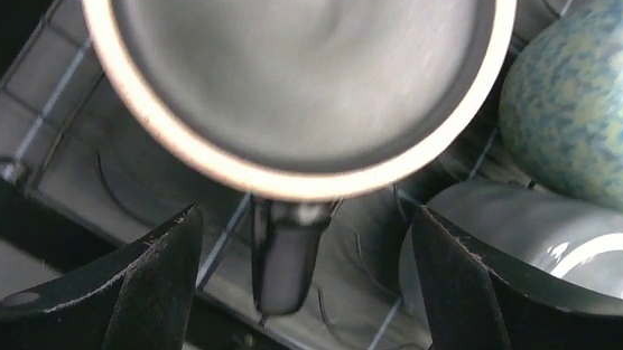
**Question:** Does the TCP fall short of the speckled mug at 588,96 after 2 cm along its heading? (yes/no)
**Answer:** yes

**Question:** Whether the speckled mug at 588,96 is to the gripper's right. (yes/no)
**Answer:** yes

